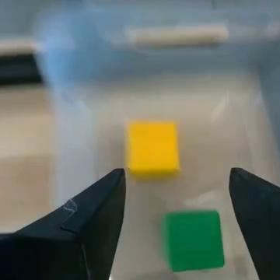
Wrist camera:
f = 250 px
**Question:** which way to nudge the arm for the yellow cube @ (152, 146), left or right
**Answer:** Left

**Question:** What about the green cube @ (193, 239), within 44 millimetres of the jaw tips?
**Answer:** No

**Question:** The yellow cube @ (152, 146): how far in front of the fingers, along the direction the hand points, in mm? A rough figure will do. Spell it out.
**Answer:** Fifty-one millimetres

